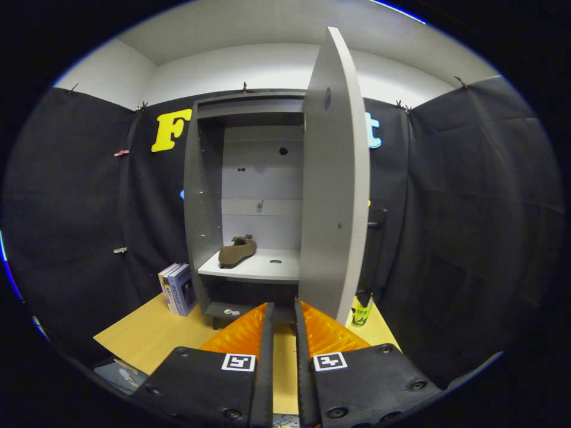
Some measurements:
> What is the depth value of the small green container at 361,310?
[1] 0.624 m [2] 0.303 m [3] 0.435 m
1
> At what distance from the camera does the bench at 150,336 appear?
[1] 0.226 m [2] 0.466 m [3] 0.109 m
2
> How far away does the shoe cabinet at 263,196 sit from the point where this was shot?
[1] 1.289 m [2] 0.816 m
2
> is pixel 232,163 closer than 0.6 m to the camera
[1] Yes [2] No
2
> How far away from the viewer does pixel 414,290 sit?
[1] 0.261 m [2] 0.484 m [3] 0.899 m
3
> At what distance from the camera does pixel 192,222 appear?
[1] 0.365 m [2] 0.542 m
2
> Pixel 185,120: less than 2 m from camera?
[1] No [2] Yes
2
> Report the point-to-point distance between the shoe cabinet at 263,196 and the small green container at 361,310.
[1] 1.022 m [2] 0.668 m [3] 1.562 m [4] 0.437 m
2
